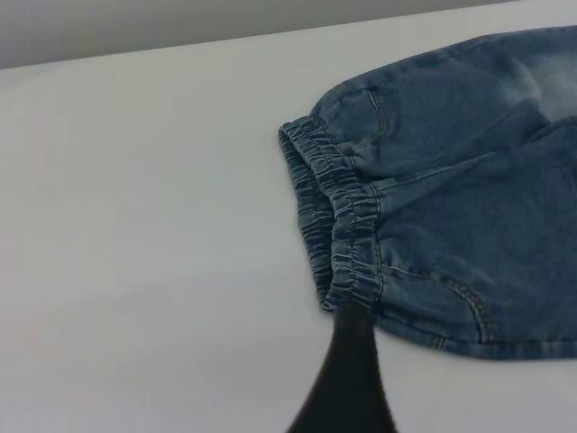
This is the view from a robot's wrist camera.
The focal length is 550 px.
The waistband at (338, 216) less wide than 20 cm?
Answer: Yes.
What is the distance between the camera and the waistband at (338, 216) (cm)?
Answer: 50.8
